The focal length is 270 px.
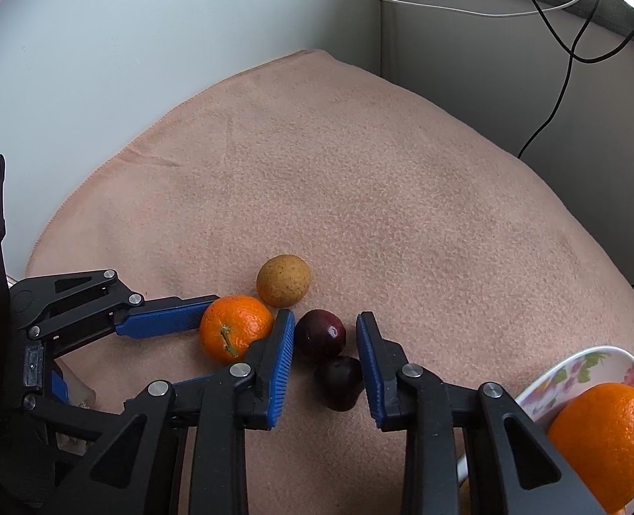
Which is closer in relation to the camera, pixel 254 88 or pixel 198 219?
pixel 198 219

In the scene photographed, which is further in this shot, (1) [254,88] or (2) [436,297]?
(1) [254,88]

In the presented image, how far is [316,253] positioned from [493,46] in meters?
0.31

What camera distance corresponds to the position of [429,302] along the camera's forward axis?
12.7cm

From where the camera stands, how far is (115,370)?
126 mm

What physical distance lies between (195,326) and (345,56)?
385mm

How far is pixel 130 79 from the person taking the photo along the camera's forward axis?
16.8cm

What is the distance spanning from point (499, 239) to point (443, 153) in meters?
0.07

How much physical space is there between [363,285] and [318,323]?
3.5cm

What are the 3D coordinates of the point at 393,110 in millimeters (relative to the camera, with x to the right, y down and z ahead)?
(62, -119, 192)

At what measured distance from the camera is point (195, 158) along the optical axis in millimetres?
195

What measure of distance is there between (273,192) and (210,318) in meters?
0.09

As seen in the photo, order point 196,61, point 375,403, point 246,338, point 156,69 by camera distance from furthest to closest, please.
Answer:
point 196,61 → point 156,69 → point 246,338 → point 375,403

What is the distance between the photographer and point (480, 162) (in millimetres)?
160

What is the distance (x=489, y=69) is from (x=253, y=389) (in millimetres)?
369

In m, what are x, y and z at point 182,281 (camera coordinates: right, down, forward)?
(-0.081, 0.015, 0.148)

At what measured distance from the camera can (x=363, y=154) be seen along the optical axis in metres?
0.17

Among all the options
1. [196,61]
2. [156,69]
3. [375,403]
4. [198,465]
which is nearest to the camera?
[198,465]

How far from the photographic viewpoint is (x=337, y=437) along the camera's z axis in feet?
0.34

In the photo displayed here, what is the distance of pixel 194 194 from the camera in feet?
0.58

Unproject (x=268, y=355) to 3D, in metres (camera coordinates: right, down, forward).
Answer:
(-0.016, 0.033, 0.085)

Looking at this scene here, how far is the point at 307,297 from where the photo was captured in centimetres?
13.7

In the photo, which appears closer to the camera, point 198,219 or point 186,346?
point 186,346
